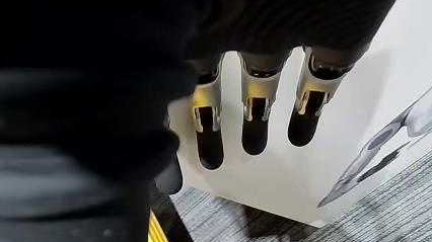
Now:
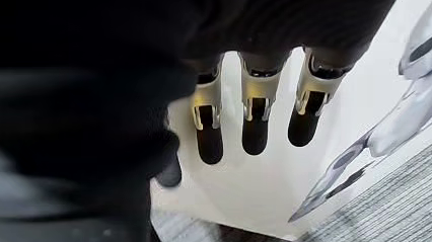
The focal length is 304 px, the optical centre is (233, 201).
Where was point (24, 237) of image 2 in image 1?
on the gripper
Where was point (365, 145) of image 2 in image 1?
[403, 123]
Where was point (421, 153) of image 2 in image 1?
out of view
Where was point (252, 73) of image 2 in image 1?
on the gripper
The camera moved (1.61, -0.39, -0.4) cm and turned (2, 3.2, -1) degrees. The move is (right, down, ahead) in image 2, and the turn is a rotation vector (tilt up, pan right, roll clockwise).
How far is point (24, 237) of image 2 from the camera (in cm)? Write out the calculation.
Same point in image 1: it moves with the camera, so can't triangulate
Estimated depth ~ 5.4 cm
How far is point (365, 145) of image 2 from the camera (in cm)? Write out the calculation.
Same point in image 1: (403, 123)
Lens distortion: small
Without the rotation = (403, 123) rotated by (-2, -3.2, 1) degrees = (381, 139)
Parallax in x = 381 - 365 = 16 px
Pixels from centre = 381 - 233 = 148 px
Depth = (focal length * move right - pixels from centre * move ahead) / parallax = (304 * 1.61 - 148 * (-0.4)) / 16 = (489.44 - (-59.2)) / 16 = 548.64 / 16 = 34.3 cm
